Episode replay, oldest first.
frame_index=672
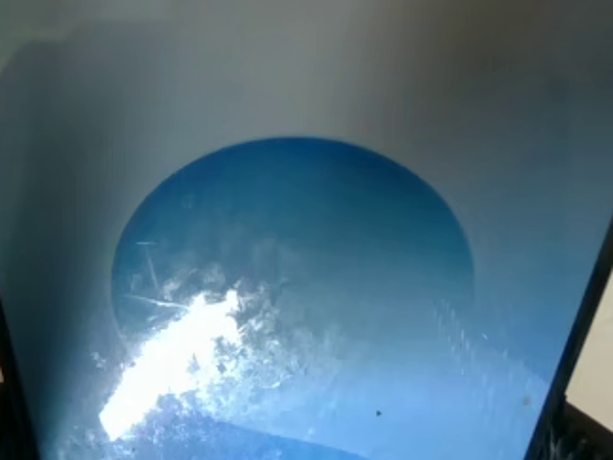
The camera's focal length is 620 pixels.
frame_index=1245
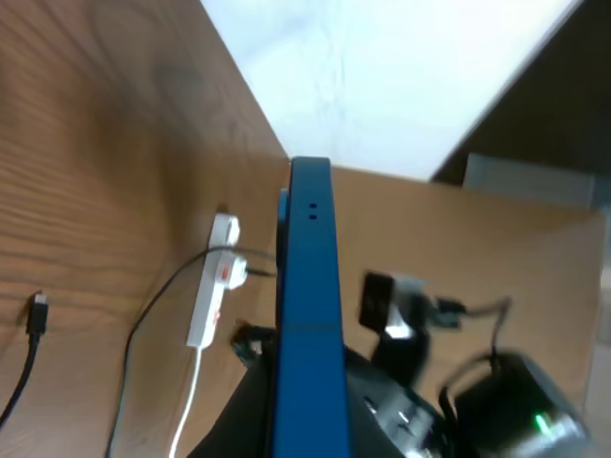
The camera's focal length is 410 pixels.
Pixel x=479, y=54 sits 46.4 centimetres from the camera.
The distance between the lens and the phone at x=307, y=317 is 7.9 centimetres.
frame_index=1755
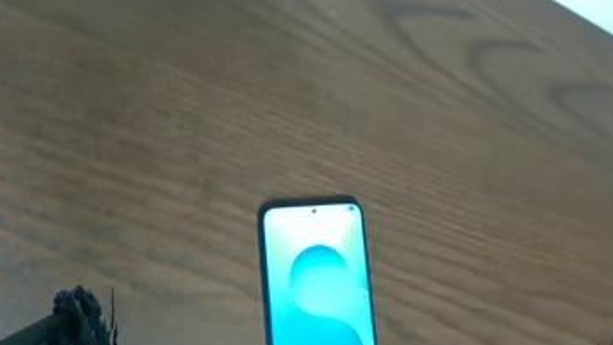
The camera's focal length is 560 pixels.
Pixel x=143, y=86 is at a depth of 35.7 centimetres.
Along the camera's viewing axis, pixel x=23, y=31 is 33.3 centimetres out.
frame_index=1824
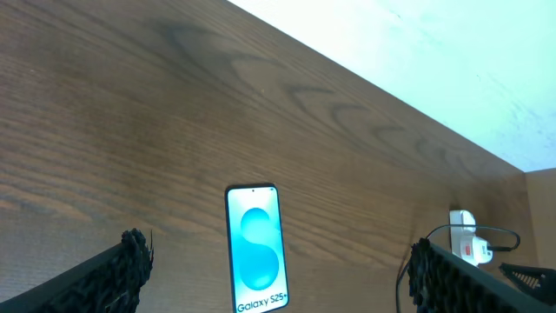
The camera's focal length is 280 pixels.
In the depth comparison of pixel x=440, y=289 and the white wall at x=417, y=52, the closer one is pixel x=440, y=289.
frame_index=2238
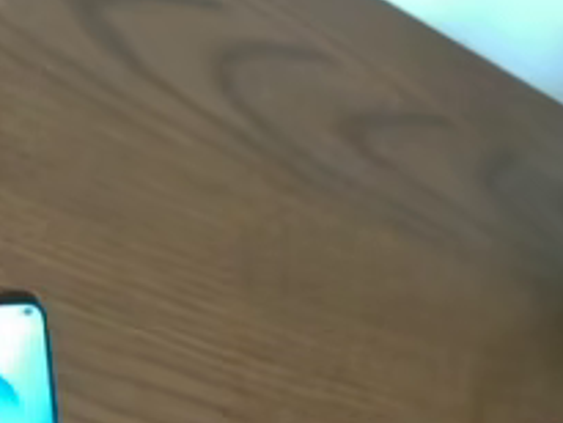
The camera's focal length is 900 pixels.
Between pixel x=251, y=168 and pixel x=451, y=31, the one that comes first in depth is pixel x=251, y=168.
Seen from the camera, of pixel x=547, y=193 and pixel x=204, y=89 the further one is pixel x=547, y=193.
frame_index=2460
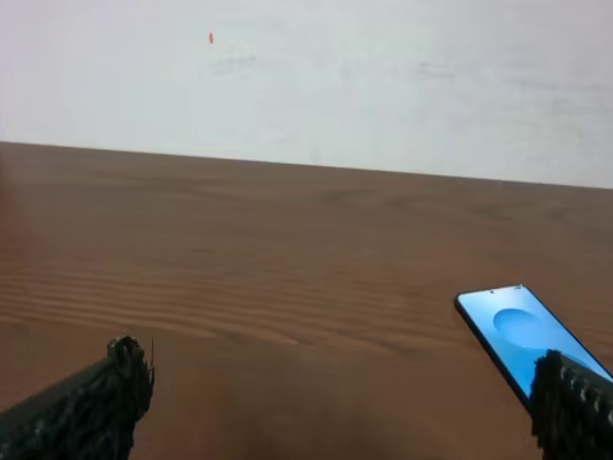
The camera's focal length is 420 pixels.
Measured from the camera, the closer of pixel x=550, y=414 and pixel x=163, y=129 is pixel x=550, y=414.
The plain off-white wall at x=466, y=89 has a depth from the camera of 54.1 centimetres.
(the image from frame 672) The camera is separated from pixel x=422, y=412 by 8.8 centimetres.
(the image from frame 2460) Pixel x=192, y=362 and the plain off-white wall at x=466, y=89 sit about 47.5 centimetres from each other.
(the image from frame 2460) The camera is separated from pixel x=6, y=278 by 38.5 centimetres.
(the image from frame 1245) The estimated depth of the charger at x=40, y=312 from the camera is 29.7 centimetres.
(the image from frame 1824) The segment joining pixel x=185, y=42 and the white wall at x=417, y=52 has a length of 38.4 centimetres.
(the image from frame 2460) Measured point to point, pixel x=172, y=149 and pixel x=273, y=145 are 15.3 centimetres apart.
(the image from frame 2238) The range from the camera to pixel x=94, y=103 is 43.9 centimetres.
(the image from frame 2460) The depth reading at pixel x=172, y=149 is 63.6 centimetres.
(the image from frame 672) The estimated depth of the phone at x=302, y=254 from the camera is 7.6 centimetres.
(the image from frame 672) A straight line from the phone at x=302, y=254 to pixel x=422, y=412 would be 3.0 centimetres long.
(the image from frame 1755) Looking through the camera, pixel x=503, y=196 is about 46.9 centimetres away.
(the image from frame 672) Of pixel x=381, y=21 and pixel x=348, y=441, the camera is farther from pixel x=348, y=441.
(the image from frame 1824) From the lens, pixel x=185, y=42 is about 38.3 centimetres away.
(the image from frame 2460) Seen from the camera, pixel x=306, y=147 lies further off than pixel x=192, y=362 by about 30.1 centimetres.
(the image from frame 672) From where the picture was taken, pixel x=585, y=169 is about 7.2 centimetres away.
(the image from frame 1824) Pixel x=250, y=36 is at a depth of 44.3 centimetres.
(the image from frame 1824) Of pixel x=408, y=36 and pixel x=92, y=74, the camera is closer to pixel x=92, y=74.
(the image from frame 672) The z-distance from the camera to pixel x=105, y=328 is 7.9 centimetres.
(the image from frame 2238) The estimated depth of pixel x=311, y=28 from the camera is 57.2 centimetres.
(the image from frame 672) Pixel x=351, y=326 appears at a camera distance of 8.1 centimetres.
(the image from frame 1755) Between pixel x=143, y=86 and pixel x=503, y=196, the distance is 30.2 centimetres.
